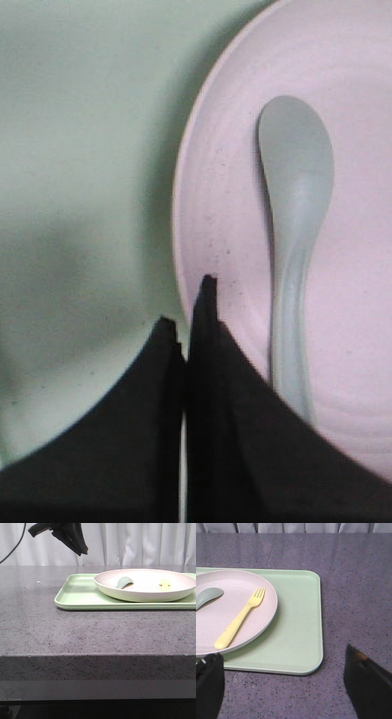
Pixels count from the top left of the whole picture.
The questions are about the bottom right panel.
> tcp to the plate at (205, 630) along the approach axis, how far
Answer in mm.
Estimated 244 millimeters.
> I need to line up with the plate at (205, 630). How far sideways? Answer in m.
It comes to 0.133 meters left.
